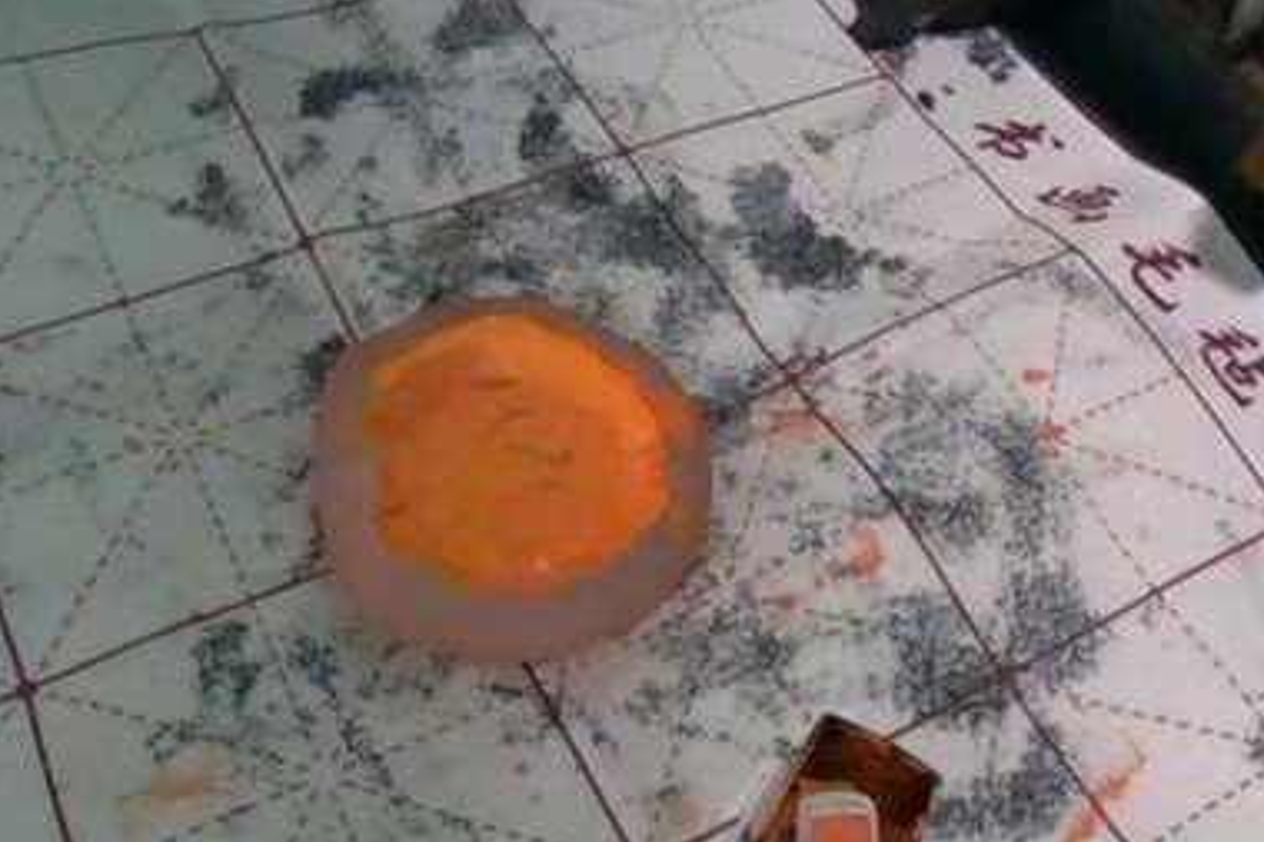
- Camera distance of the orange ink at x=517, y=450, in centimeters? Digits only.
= 31.7
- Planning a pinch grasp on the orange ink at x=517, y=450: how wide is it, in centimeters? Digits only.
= 7.8
